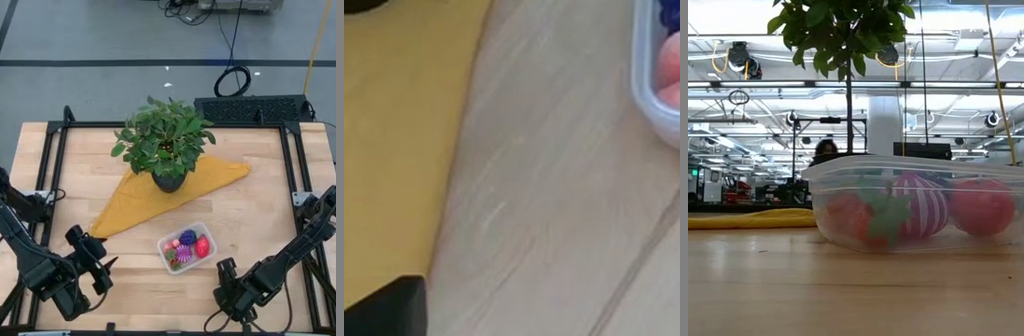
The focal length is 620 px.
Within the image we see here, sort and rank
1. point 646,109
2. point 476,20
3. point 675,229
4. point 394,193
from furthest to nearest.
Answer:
point 476,20 → point 394,193 → point 675,229 → point 646,109

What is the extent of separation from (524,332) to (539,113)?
121 millimetres

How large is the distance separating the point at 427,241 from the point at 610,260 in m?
0.090

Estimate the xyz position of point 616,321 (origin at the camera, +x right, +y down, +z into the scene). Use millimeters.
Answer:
(48, 71, 280)

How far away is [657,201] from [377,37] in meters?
0.194

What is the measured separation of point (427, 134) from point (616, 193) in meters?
0.106

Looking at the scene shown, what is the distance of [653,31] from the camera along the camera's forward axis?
1.079 feet

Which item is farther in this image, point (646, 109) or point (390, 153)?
point (390, 153)

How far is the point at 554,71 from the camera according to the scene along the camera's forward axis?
0.353 m

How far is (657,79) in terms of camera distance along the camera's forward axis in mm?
325

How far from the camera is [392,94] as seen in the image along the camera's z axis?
353 millimetres

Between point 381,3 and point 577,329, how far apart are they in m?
0.234

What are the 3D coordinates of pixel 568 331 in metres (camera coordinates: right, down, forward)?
(0.026, 0.075, 0.280)

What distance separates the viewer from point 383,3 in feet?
1.278

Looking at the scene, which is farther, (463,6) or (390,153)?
(463,6)

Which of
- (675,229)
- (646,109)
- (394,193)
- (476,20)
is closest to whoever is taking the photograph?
(646,109)

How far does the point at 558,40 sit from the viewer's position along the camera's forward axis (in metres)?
0.362

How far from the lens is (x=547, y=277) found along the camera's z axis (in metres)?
0.294

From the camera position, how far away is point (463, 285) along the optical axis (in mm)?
297

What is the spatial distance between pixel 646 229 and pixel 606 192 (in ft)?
0.093

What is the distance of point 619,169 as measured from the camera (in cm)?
31.8

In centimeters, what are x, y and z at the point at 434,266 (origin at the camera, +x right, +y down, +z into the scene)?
(-3.8, 4.8, 30.3)

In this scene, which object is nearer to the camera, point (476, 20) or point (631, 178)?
point (631, 178)
